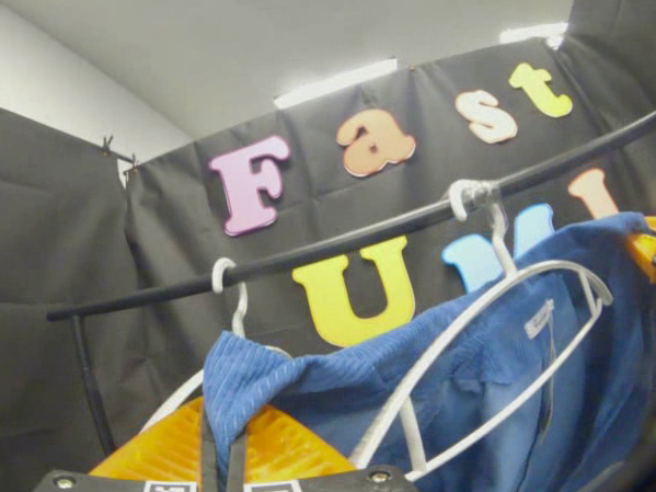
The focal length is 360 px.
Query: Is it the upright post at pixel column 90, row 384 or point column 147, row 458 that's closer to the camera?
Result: Point column 147, row 458 is in front.
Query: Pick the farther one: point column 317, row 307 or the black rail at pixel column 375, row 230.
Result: Point column 317, row 307 sits farther back.
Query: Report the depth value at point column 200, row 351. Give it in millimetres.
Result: Maybe 884 mm.
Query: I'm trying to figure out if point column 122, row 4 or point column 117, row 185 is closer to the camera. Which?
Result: Point column 117, row 185 is in front.
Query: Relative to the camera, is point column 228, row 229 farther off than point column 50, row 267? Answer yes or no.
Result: yes
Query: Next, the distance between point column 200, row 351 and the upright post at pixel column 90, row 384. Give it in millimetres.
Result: Looks like 591 mm.
